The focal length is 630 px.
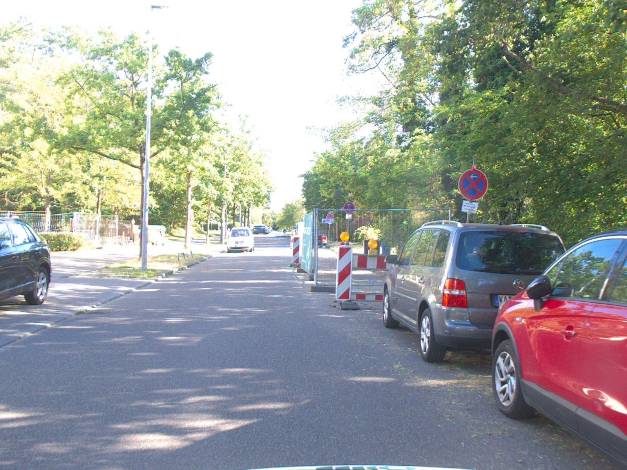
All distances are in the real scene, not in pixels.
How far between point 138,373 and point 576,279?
4.61m

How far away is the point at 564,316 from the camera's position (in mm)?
4346

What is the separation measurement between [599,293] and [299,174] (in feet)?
205

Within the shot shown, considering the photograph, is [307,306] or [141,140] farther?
[141,140]

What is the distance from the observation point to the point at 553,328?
4.48 meters

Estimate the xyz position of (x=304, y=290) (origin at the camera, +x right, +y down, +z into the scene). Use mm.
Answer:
(-222, 1334, 15844)

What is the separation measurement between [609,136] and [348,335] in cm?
620

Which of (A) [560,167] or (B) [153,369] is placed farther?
(A) [560,167]

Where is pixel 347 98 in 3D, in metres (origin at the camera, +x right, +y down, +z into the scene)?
(1.60, -6.14, 29.77)

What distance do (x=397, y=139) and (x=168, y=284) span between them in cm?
1287

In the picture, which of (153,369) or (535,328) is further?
(153,369)

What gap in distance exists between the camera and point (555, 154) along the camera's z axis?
1298 centimetres

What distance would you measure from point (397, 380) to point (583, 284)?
269cm

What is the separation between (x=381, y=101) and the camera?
26965 mm

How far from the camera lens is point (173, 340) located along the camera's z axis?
878 centimetres

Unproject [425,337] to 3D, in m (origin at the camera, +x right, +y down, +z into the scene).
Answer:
(1.39, 1.21, 7.80)

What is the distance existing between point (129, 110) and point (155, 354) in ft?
70.3

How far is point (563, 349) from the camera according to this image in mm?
4444

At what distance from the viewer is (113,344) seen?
8632 millimetres

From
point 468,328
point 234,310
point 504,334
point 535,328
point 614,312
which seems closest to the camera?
point 614,312

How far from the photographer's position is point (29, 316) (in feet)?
36.4

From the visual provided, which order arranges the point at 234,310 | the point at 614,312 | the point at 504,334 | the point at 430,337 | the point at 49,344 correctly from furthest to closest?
the point at 234,310
the point at 49,344
the point at 430,337
the point at 504,334
the point at 614,312

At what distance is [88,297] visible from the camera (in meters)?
14.3
